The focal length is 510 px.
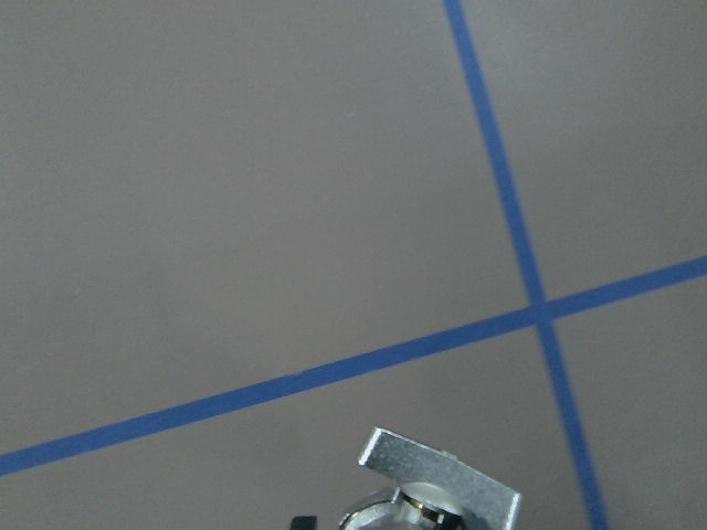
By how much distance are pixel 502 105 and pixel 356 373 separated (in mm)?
181

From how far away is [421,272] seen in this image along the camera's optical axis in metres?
0.291

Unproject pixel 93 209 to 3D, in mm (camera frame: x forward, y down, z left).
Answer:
(292, -33, 148)

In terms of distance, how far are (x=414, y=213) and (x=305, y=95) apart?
0.096m

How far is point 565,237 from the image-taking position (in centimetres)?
29.7

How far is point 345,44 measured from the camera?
1.019 feet

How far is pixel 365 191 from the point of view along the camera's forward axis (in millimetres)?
297

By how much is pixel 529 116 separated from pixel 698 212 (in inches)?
4.52

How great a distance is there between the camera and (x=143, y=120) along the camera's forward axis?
0.300m

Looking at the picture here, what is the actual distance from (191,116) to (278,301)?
0.121 metres

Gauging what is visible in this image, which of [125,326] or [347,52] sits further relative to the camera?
[347,52]

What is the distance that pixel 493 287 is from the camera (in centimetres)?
29.1

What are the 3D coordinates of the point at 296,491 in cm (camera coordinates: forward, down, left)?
(27.6, 12.1, 3.1)

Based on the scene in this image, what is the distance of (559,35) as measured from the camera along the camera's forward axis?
31.5 cm

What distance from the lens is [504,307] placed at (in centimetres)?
29.0

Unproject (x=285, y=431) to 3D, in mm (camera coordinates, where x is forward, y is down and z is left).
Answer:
(279, 89, 37)

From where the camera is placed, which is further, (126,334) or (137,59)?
(137,59)

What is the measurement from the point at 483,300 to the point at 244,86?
188mm

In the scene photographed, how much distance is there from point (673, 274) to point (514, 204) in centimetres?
10.0

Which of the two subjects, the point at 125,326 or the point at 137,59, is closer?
the point at 125,326

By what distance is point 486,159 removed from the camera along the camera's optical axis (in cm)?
30.2
